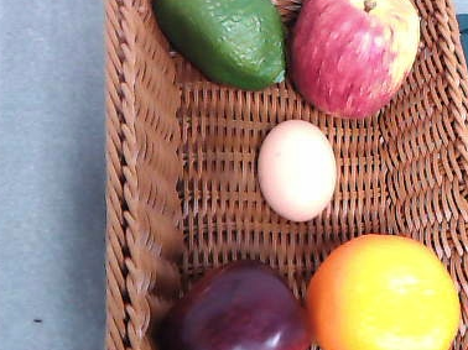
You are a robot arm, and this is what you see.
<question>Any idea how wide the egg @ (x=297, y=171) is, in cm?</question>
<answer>approximately 4 cm</answer>
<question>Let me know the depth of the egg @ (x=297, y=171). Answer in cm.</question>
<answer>approximately 30 cm</answer>
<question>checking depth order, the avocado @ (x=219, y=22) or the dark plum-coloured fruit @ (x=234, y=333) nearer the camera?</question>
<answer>the dark plum-coloured fruit</answer>
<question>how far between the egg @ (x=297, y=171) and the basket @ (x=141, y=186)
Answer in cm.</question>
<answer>approximately 8 cm</answer>
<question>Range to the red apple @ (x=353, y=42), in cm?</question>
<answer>approximately 29 cm</answer>
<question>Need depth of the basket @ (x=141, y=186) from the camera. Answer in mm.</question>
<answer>approximately 259 mm</answer>
